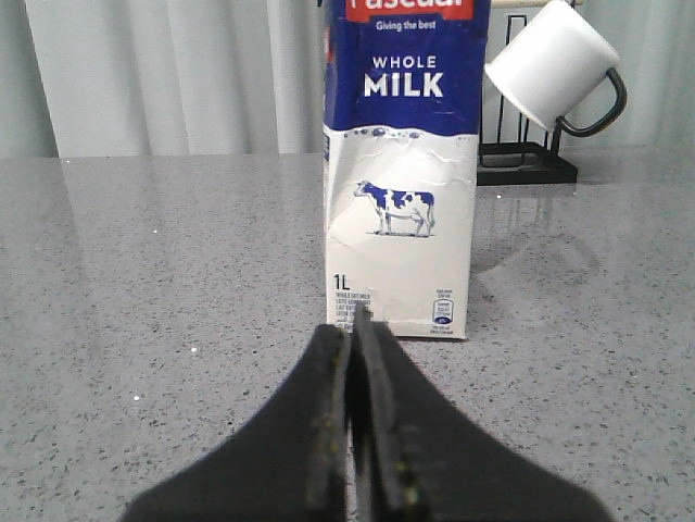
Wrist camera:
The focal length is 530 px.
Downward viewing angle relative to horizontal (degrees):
25
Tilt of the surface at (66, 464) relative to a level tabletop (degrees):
0
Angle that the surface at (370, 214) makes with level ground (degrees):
84
